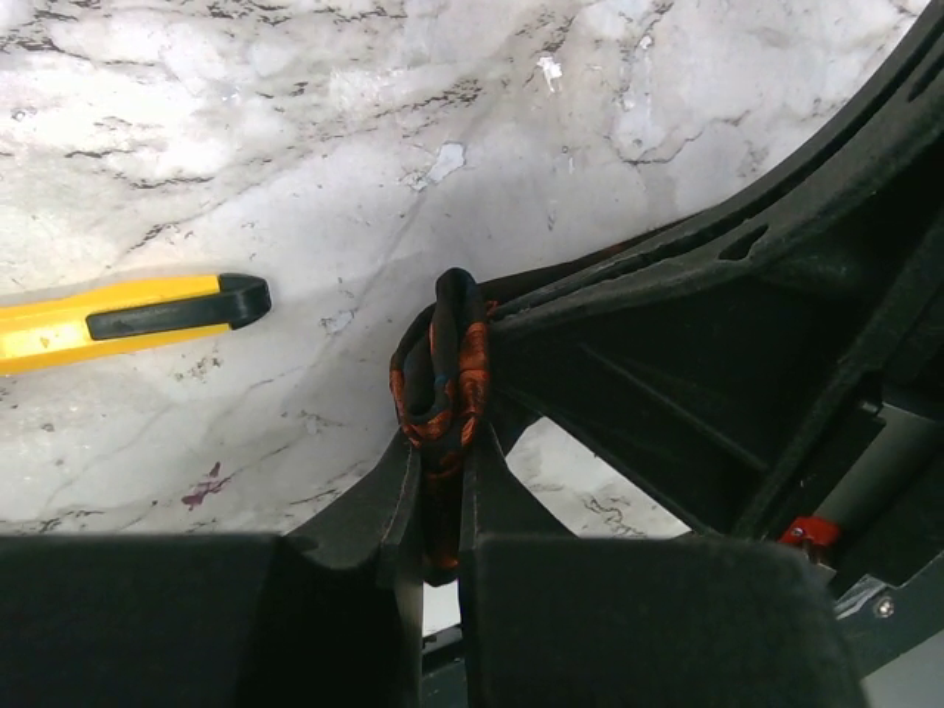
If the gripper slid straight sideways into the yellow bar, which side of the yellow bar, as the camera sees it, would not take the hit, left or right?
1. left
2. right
1.
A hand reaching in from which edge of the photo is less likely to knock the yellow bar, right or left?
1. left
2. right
2.
